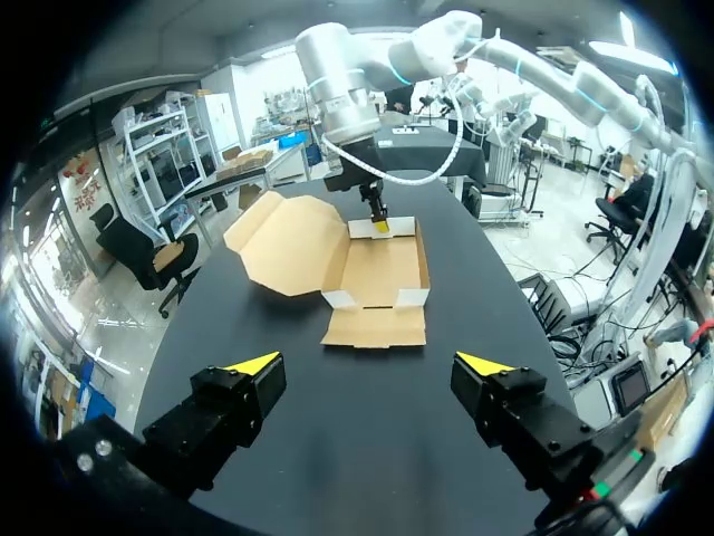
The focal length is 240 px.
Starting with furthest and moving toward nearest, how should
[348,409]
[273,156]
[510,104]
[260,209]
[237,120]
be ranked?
[237,120] → [273,156] → [510,104] → [260,209] → [348,409]

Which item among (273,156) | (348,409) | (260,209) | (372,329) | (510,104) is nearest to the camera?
(348,409)

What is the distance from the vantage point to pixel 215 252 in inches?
22.05

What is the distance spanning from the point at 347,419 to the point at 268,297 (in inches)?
10.41

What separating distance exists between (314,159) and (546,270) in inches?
157.36

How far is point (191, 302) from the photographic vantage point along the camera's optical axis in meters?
0.42

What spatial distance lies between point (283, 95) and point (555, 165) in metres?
5.78

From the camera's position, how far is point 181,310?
40.3cm

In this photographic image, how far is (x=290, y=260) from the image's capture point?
36.6 centimetres

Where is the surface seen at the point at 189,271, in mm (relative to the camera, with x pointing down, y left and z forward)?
(-39, 1665, 1731)

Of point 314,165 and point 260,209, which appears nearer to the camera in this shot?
point 260,209

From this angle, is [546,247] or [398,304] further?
[546,247]

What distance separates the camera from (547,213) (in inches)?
77.30

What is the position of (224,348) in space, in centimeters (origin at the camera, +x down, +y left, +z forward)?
(12.2, 24.0, 32.9)

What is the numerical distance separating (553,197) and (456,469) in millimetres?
3416

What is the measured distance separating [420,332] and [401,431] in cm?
14.0

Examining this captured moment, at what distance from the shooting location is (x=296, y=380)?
0.942ft

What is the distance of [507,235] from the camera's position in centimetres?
172.3

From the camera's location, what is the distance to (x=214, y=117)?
2507 millimetres

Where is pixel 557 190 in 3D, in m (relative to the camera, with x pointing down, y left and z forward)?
(-1.263, -2.794, 2.449)

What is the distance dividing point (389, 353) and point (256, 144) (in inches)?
189.36

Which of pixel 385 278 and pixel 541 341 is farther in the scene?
pixel 385 278

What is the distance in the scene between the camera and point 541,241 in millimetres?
1631
